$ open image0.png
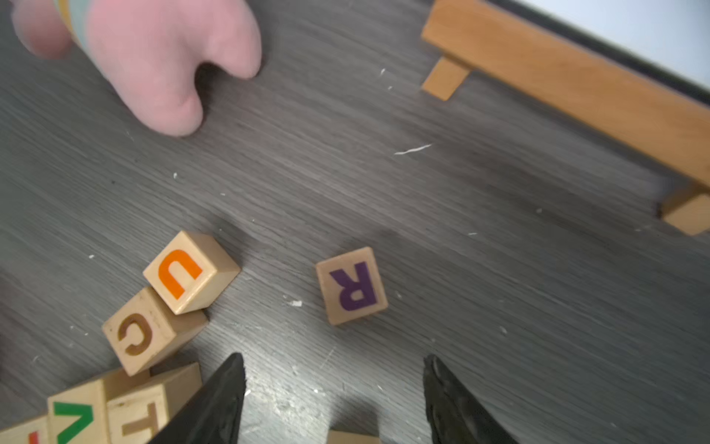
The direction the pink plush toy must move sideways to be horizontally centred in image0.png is right.
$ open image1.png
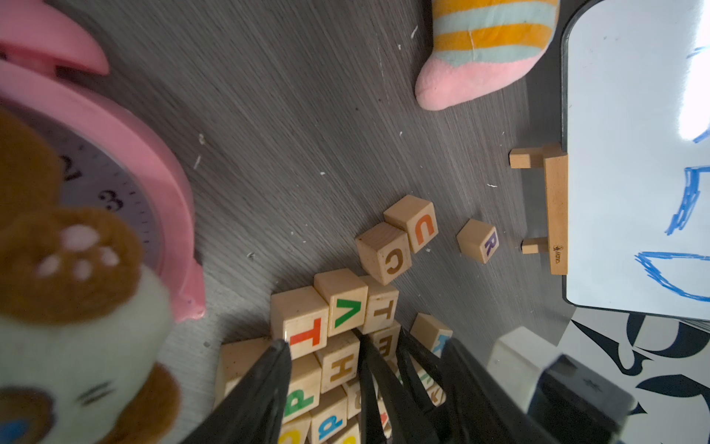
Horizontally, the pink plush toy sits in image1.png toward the right.
